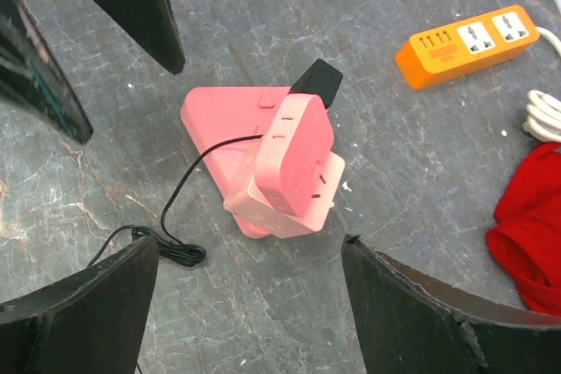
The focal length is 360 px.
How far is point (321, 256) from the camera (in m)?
0.33
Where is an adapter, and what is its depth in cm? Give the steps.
Position in the image: (460, 48)
Edges: (459, 22), (475, 71)
Apparent size = sqrt((475 - 459)**2 + (71 - 22)**2) = 52 px
Real size ~ 5.5 cm
Distance from the camera = focal length * real size / apparent size = 360 * 5.5 / 52 = 38.1 cm
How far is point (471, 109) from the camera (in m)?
0.40
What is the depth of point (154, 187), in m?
0.32
